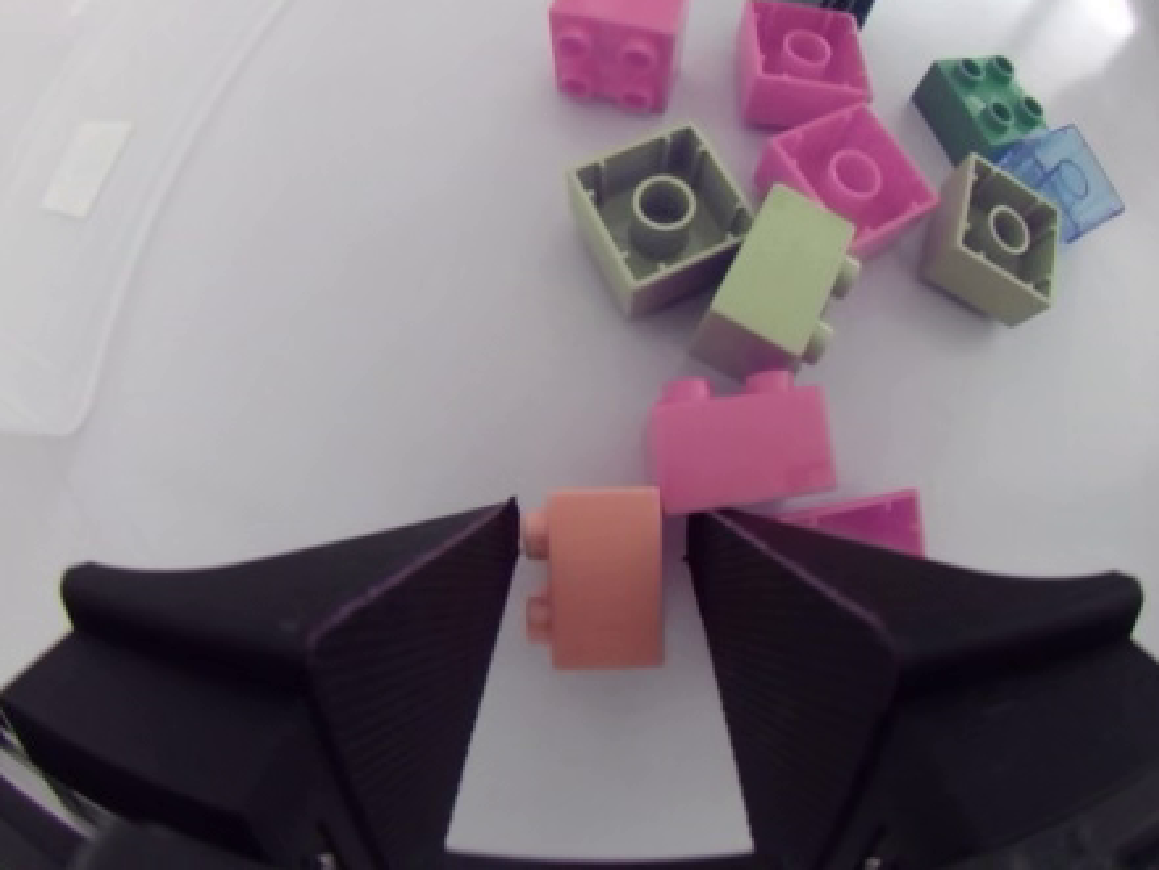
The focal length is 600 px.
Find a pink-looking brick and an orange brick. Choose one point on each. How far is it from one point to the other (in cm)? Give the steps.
Pink-looking brick: at (737, 437), depth ≈ 10.0 cm
Orange brick: at (603, 590), depth ≈ 9.7 cm
Gap across the image ≈ 3.5 cm
Depth gap = 10.0 − 9.7 = 0.3 cm
Total distance = √(gap across the image² + depth gap²) = √(3.5² + 0.3²) = 3.5 cm
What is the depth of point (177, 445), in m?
0.129
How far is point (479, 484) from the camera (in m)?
0.127
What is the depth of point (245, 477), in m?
0.127
